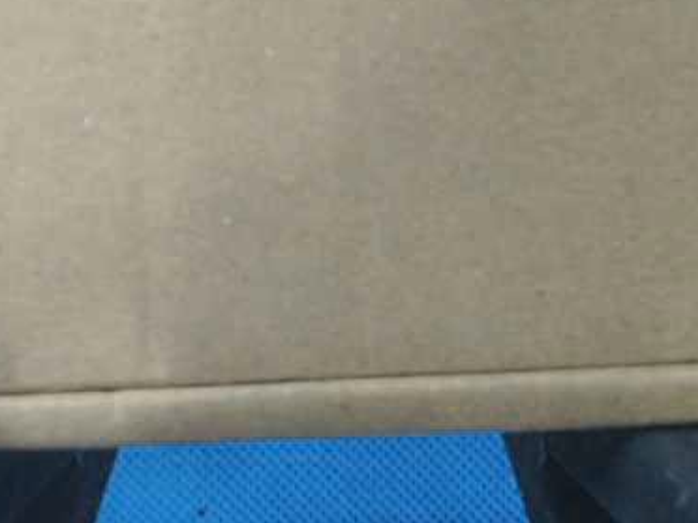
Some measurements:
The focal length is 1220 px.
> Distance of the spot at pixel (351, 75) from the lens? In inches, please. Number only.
3.4
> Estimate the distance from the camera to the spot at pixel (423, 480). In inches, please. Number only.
7.6
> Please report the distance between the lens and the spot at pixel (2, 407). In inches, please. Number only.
3.9
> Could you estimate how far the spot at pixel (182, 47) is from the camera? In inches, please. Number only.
3.4
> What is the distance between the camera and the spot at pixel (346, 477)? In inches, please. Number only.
7.6
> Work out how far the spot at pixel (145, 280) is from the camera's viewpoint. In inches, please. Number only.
3.7
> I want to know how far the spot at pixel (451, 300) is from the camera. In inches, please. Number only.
3.8
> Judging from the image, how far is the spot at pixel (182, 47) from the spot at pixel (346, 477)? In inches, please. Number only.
4.7
